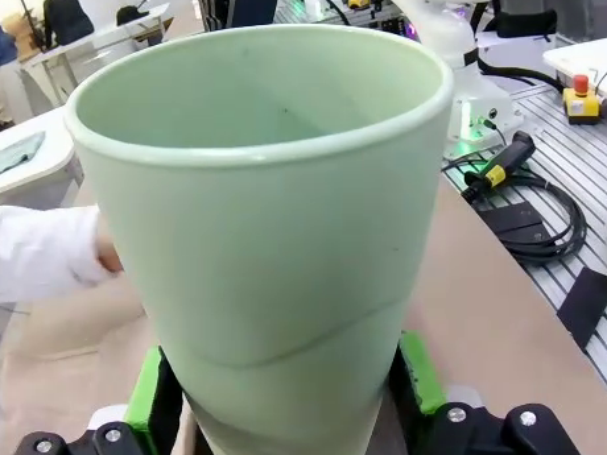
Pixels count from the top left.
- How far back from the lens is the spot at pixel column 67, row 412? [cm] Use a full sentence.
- Looking through the camera, the spot at pixel column 67, row 412 is about 43.2 centimetres away.
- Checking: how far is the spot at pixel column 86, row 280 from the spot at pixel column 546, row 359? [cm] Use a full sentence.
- Going straight from the spot at pixel column 86, row 280 to the spot at pixel column 546, row 359 covers 46.6 centimetres.
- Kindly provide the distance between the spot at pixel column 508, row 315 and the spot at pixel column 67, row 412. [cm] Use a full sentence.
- The spot at pixel column 67, row 412 lies at a distance from the spot at pixel column 508, row 315 of about 45.2 centimetres.
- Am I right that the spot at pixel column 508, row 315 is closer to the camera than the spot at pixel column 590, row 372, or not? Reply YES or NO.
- NO.
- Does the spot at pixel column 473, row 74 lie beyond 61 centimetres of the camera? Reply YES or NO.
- YES.
